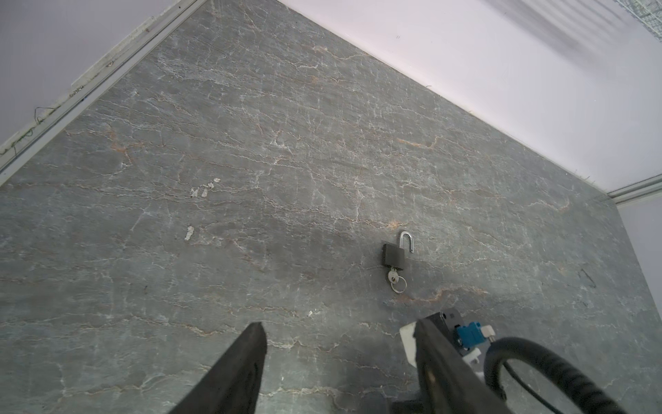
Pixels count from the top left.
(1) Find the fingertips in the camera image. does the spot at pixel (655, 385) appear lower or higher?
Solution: lower
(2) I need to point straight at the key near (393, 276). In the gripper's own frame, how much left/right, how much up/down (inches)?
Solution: right 3.3 inches, down 5.5 inches
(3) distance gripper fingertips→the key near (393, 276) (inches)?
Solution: 9.7 inches
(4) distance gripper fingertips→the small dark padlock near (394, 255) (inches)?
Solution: 9.9 inches
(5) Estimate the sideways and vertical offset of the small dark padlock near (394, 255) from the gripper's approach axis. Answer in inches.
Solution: right 3.4 inches, down 4.7 inches
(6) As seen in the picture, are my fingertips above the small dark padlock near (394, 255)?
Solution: no
